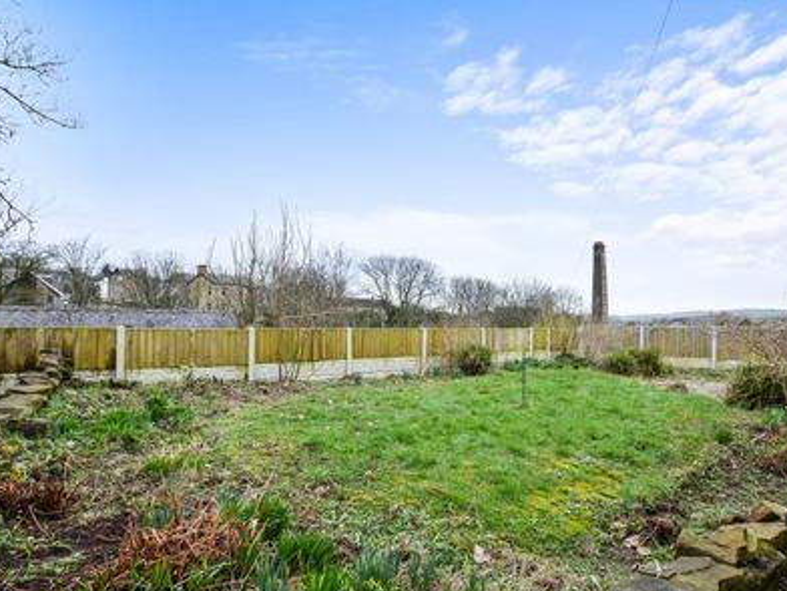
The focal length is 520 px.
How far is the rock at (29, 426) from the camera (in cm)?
467.2
